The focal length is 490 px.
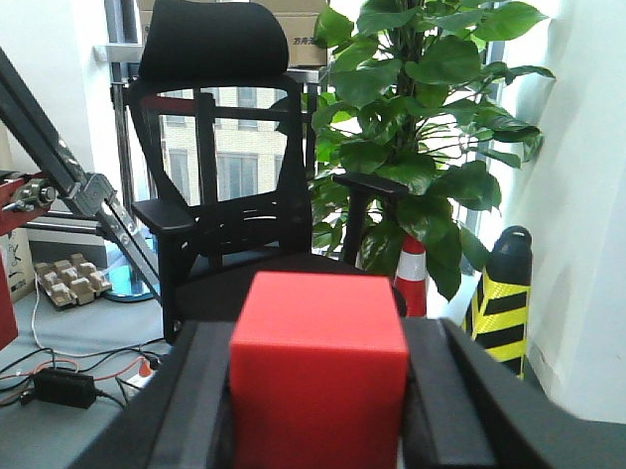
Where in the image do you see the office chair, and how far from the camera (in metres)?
[217,225], 1.303 metres

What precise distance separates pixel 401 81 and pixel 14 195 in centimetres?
105.1

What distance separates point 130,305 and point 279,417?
2102 millimetres

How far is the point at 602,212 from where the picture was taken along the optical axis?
3.782ft

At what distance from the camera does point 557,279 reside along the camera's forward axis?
4.481 feet

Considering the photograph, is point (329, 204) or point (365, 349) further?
point (329, 204)

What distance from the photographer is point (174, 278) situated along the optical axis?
1071 millimetres

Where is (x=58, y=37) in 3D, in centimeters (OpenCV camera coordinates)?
(-97.5, -75.7, 186.5)

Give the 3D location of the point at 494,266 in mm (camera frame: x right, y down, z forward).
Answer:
(464, 81, 1264)

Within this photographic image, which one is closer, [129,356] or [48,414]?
[48,414]

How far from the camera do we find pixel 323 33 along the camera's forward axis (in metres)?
1.518

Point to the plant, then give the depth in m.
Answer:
(431, 146), 1.623 m

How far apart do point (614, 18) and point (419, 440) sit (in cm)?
137.4

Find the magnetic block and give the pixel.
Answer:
[319,359]

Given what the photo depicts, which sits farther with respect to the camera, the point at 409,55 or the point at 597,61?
the point at 409,55

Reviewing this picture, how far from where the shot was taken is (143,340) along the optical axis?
1802 millimetres

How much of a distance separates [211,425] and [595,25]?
1470 millimetres

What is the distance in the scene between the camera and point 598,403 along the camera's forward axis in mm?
1280

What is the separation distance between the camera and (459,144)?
5.191 feet

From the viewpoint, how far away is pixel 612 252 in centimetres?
114.7
